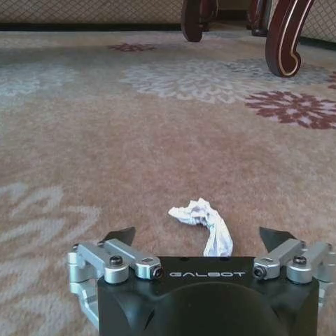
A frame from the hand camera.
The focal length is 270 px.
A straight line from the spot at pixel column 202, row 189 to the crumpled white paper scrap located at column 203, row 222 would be fifty-nine millimetres long.
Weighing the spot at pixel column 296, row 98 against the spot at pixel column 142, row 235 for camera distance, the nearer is the spot at pixel column 142, row 235.
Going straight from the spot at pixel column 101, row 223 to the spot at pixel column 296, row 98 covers five hundred six millimetres.
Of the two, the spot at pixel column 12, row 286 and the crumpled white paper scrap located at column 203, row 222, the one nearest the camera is the spot at pixel column 12, row 286.
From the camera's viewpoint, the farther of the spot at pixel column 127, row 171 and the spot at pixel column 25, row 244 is the spot at pixel column 127, row 171.
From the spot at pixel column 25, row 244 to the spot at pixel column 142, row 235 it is ninety-eight millimetres.
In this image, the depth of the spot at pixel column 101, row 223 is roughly two hundred fifty-six millimetres.
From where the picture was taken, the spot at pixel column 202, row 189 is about three hundred one millimetres away.
